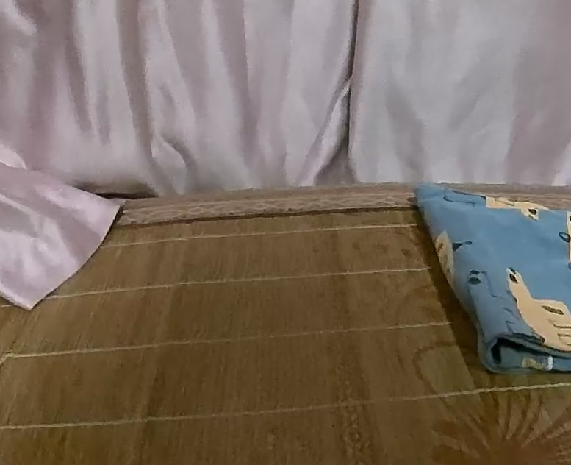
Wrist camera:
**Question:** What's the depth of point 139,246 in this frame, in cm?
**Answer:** Somewhere near 44.1 centimeters.

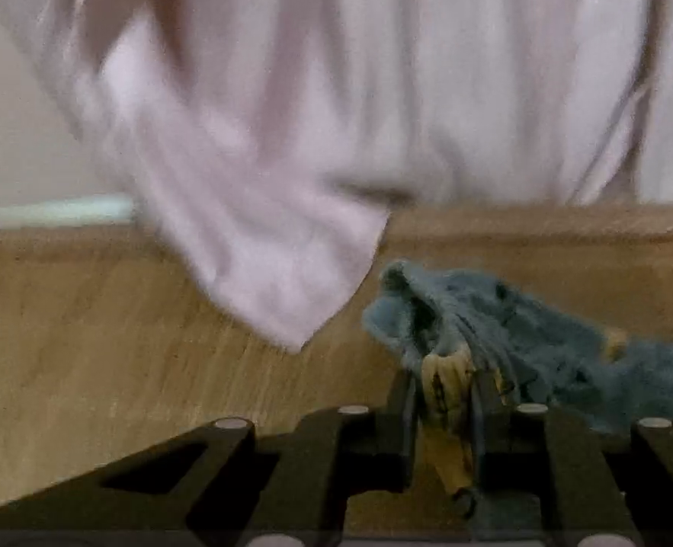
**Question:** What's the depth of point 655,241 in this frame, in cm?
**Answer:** Somewhere near 36.9 centimeters.

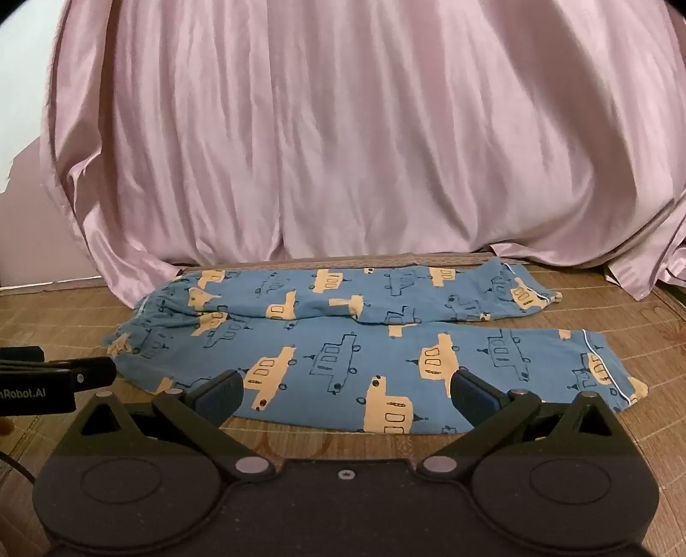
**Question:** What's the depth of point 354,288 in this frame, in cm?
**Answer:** Somewhere near 48.6 centimeters.

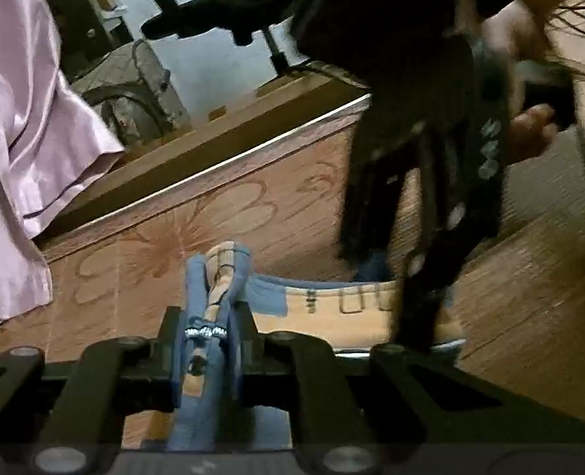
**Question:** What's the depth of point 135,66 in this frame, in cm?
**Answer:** Somewhere near 60.4 centimeters.

